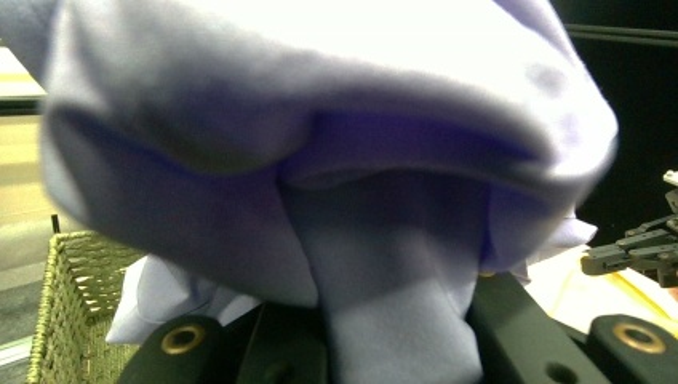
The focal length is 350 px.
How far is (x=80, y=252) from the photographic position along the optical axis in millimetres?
359

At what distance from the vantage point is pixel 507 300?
6.7 centimetres

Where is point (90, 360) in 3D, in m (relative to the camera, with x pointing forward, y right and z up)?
(0.351, -0.254, -0.172)

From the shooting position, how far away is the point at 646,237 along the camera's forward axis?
38.6 cm

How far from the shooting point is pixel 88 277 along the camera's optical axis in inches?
14.68

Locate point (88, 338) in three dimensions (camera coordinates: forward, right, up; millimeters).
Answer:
(372, -271, -158)

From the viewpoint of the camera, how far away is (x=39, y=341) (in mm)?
251

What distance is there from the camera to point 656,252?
37.0 centimetres

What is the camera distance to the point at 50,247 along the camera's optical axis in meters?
0.33

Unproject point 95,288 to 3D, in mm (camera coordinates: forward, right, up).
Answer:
(380, -269, -106)

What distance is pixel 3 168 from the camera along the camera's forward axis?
105.5 cm

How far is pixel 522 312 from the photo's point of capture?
2.52 inches
